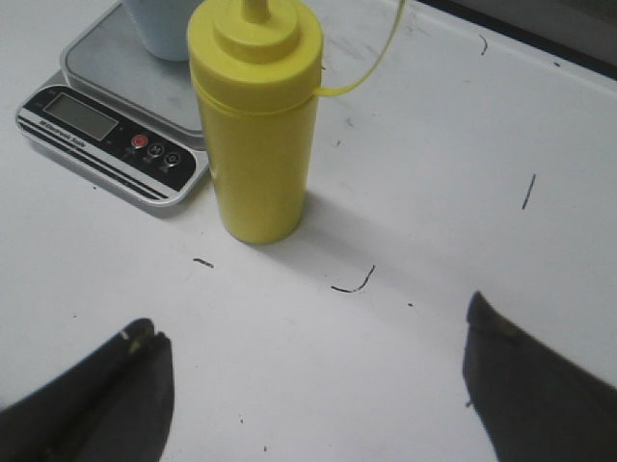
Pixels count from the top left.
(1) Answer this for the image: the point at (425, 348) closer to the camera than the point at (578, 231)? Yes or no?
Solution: Yes
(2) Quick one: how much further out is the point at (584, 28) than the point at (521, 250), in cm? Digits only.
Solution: 7.7
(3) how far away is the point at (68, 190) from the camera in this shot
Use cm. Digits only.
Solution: 35.2
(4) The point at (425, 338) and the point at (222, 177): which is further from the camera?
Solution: point at (425, 338)
